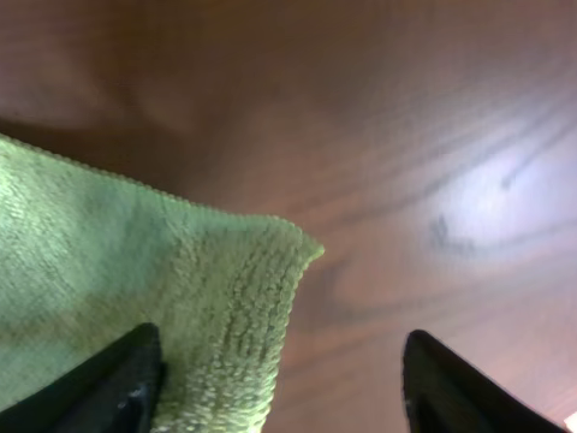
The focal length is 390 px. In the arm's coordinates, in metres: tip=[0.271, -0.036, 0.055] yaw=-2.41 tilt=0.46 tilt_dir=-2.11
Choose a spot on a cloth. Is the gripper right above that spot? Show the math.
Cloth: pixel (57, 256)
Spot straight below the gripper: (271, 345)
Offset right in the picture ≈ -0.052 m
Offset up in the picture ≈ 0.008 m
Picture right, in the arm's axes = (cos(yaw), sin(yaw)) = (cos(-2.41), sin(-2.41)) = (-0.744, -0.668)
Picture up, in the arm's axes = (-sin(yaw), cos(yaw)) = (0.668, -0.744)
Move = offset right * picture right + offset up * picture up = -0.052 * (-0.744, -0.668) + 0.008 * (0.668, -0.744) = (0.044, 0.029) m
Goal = tip + move = (0.271, -0.036) + (0.044, 0.029) = (0.315, -0.007) m
Distance to move = sqrt(0.044^2 + 0.029^2) = 0.053 m
Lined up (within 0.02 m)? 0.053 >= 0.02, so no
